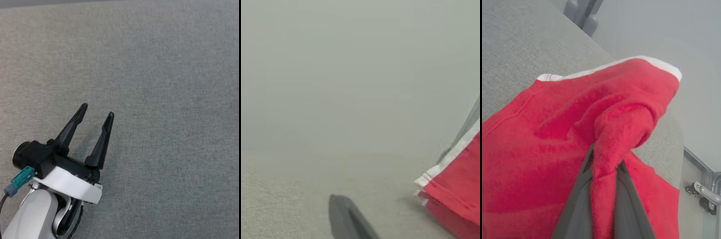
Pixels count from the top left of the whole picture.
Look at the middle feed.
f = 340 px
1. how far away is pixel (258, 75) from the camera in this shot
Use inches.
Estimated at 28.0 in.
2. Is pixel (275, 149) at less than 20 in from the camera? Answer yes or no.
no
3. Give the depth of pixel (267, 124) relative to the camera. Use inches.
Estimated at 30.4 in.
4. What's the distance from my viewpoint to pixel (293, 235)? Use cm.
About 26.5 cm from the camera.
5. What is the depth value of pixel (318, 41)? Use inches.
It's 30.8 in away.
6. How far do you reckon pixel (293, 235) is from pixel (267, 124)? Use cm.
I get 53.8 cm.
